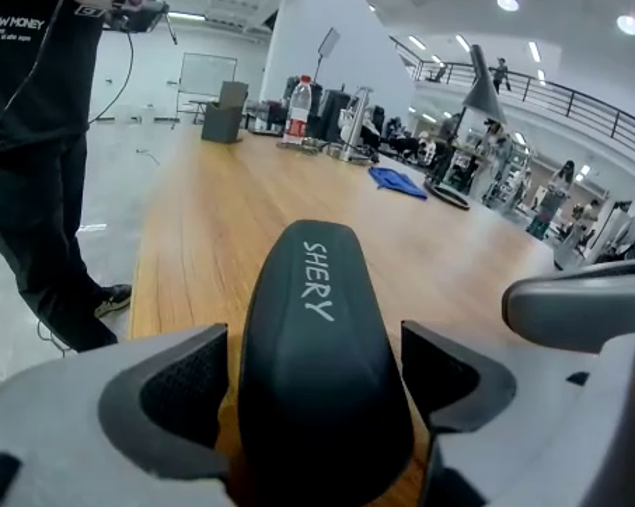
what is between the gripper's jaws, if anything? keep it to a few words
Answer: a dark case marked shery
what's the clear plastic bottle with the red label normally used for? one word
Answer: drinking
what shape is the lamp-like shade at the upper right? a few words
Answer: like a cone
Work out how far the black case at x=314, y=315 is from the camera's viewpoint.
Answer: I'd estimate 10 cm.
